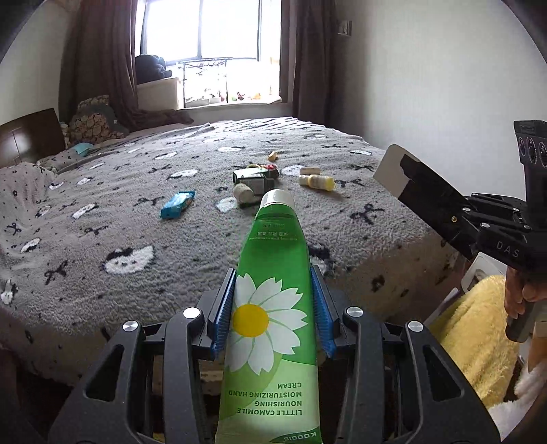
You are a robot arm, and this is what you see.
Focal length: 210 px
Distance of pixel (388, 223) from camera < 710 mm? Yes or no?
yes

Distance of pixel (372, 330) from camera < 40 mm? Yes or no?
no

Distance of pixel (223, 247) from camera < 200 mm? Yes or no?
no

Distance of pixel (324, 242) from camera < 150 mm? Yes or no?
no

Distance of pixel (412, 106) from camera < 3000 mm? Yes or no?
yes

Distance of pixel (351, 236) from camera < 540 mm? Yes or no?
yes

